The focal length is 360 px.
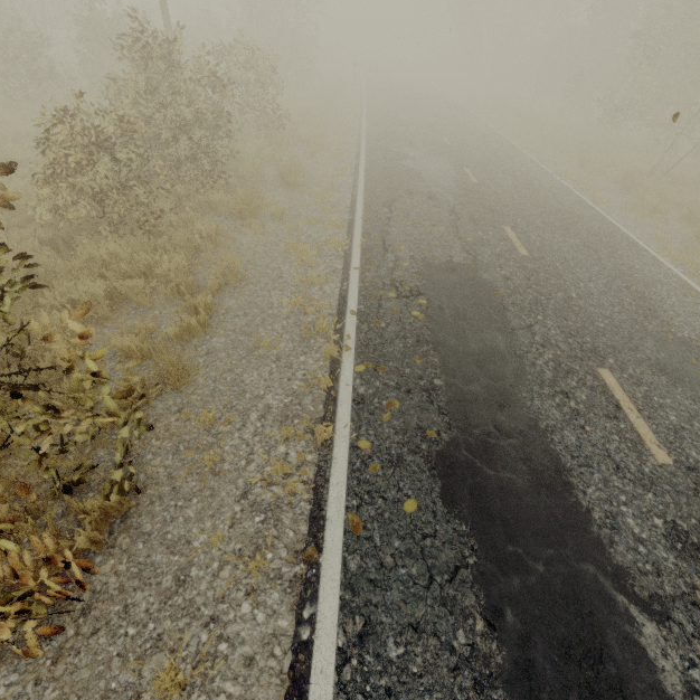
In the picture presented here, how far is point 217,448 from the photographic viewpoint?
3.98 m

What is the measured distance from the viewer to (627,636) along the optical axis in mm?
2775

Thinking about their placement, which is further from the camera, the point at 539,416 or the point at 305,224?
the point at 305,224

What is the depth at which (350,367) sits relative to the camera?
4.88 meters

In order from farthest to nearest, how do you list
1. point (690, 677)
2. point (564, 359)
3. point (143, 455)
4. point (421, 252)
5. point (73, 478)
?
point (421, 252) → point (564, 359) → point (143, 455) → point (73, 478) → point (690, 677)

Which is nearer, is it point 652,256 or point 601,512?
point 601,512

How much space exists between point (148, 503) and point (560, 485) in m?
4.15

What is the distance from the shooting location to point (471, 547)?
321 centimetres

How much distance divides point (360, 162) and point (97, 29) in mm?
12898

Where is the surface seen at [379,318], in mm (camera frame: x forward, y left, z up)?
(5733, -476, 512)

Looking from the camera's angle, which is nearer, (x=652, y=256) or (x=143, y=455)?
(x=143, y=455)

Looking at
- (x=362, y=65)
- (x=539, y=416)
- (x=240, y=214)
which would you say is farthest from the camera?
(x=362, y=65)

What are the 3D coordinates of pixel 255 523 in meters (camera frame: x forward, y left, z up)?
(3.43, 0.90, -1.66)

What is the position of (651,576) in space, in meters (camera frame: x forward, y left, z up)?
(3.11, -2.63, -1.97)

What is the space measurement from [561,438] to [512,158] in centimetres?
1419

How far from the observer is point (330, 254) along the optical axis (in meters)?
7.52

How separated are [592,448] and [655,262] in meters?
6.84

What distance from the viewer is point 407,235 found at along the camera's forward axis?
26.5ft

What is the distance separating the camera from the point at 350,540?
10.6 ft

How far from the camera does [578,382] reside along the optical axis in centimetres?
486

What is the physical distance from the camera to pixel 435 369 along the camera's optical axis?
4.89m
